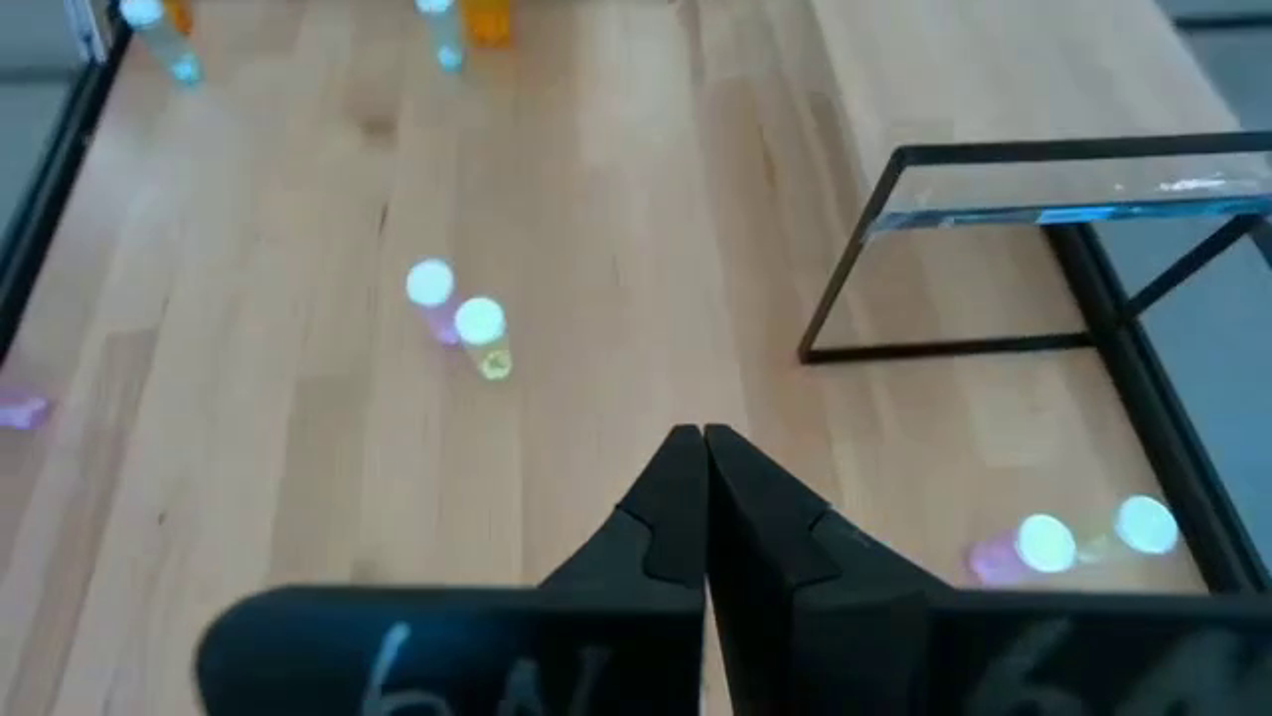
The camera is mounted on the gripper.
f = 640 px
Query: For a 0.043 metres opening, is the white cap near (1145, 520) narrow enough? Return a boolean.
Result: true
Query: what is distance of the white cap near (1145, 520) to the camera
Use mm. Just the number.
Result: 311
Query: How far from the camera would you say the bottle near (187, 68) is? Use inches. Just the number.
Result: 20.3
